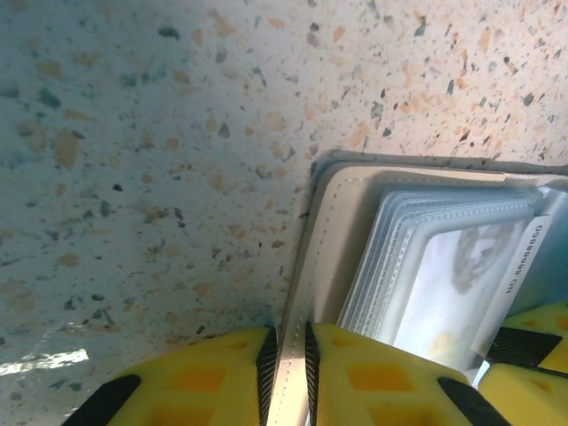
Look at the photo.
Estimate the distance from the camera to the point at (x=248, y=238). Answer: 2.9 inches
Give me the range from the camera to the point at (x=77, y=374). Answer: 2.8 inches
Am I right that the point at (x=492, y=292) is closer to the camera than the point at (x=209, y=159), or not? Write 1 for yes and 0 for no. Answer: 0
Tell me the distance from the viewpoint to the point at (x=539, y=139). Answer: 4.0 inches
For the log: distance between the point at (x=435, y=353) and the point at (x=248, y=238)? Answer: 3.1 inches
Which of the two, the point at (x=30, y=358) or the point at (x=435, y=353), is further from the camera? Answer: the point at (x=435, y=353)
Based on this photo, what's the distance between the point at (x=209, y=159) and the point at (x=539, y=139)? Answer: 3.9 inches
